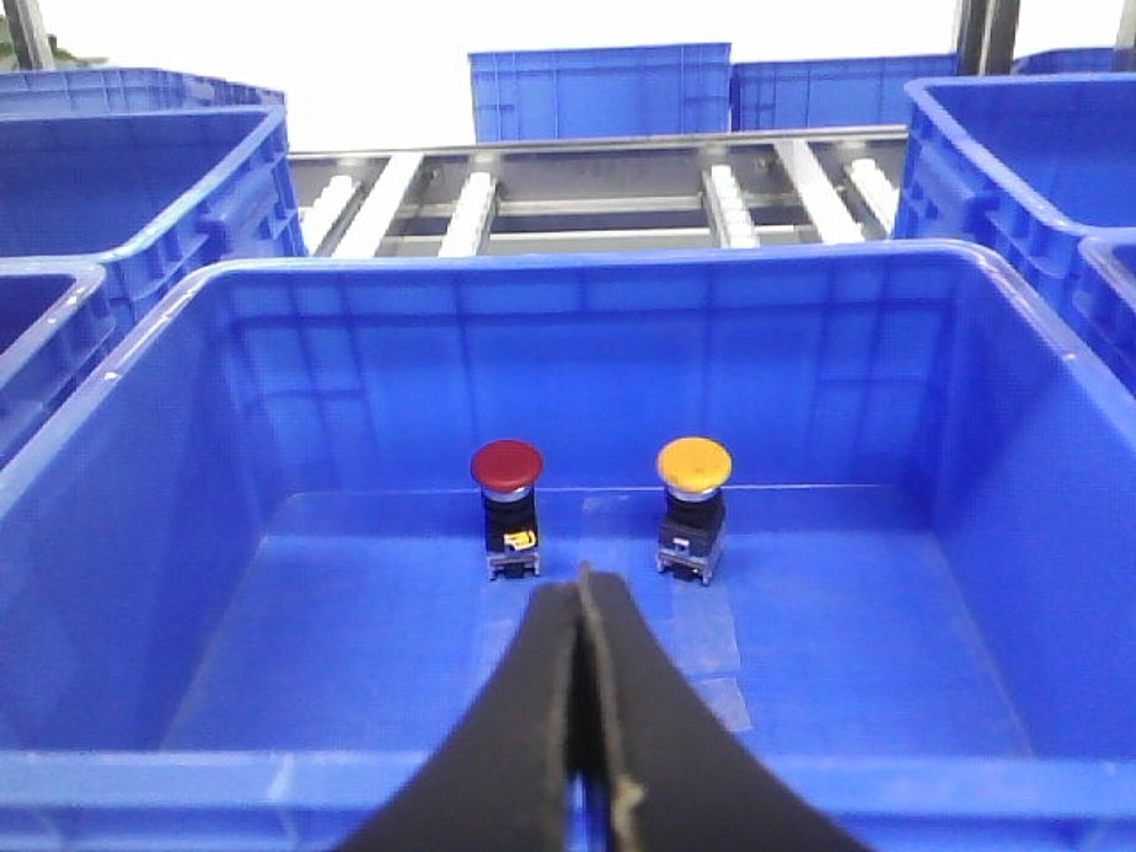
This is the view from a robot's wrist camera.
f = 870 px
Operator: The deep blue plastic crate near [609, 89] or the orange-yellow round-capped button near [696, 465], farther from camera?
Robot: deep blue plastic crate
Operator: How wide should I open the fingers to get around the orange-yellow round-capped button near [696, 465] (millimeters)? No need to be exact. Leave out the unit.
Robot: 37
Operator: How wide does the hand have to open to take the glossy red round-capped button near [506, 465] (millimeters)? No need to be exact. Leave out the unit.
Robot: 38
